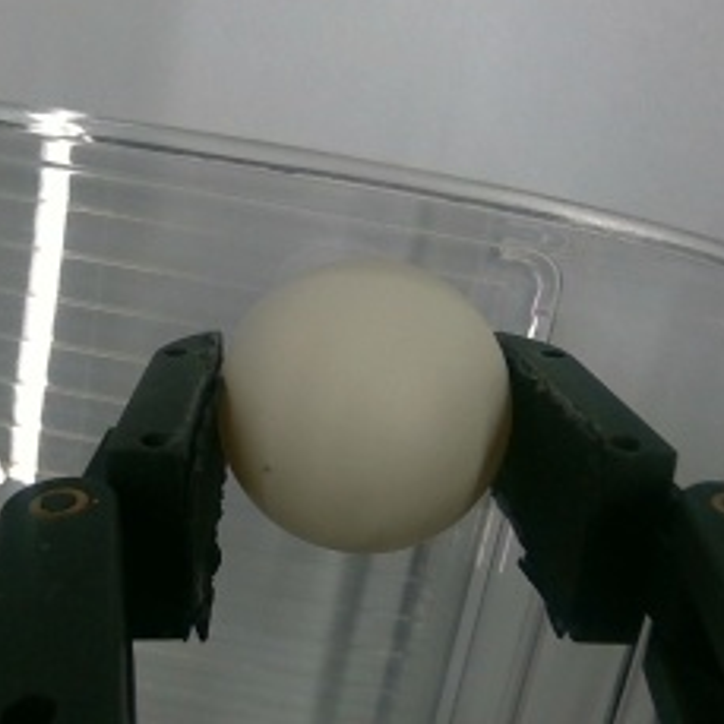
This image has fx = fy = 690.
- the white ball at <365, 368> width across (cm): 3.4
